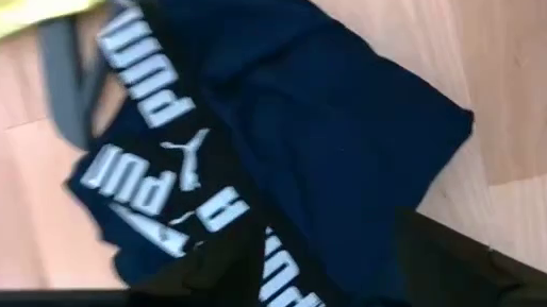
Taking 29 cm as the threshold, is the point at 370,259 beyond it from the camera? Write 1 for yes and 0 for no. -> 0
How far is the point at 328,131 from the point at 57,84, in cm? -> Roughly 17.6 cm.
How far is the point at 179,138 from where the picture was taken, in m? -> Roughly 0.196 m.
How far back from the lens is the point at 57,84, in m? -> Roughly 0.226 m.
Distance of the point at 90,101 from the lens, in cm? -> Roughly 22.5 cm.
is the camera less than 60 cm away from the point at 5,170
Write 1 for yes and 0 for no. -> 1
